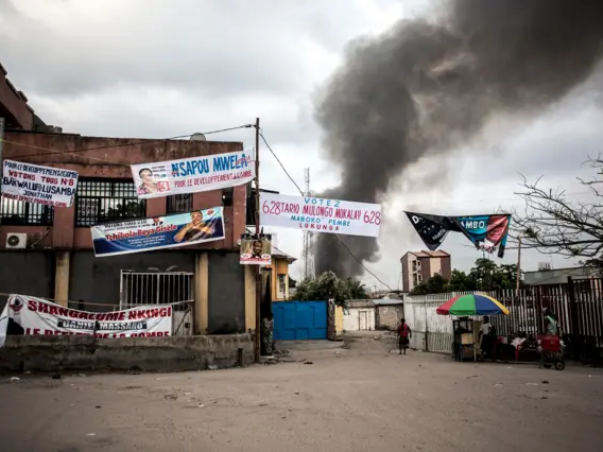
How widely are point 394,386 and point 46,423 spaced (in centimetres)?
658

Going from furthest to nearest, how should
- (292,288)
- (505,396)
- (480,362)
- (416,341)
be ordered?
(292,288) > (416,341) > (480,362) > (505,396)

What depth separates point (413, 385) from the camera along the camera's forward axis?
36.9ft

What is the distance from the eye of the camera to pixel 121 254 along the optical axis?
15.9 m

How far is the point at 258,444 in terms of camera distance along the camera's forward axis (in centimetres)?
646

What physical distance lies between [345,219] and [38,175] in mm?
8582

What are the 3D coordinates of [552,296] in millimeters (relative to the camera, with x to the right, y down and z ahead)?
(7543, 2122, 16114)

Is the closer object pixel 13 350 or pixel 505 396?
pixel 505 396

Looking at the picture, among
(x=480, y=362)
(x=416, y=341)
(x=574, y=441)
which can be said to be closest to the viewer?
(x=574, y=441)

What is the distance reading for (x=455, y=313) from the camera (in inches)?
642

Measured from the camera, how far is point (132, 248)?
15.7m

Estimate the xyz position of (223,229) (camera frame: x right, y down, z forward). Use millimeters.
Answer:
(-2357, 113, 16305)

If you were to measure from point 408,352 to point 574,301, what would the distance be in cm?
733

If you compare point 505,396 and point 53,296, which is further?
point 53,296

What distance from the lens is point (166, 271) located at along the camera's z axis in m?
16.6

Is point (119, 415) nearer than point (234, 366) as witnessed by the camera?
Yes

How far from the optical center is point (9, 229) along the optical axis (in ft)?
52.7

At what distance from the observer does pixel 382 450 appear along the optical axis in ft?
20.1

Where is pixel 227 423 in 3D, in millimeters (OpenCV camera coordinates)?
(-1039, 2789, 7600)

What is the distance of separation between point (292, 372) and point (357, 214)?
4.92m

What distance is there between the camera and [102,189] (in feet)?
55.4

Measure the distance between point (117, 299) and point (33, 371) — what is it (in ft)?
10.1

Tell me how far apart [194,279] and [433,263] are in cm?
5136
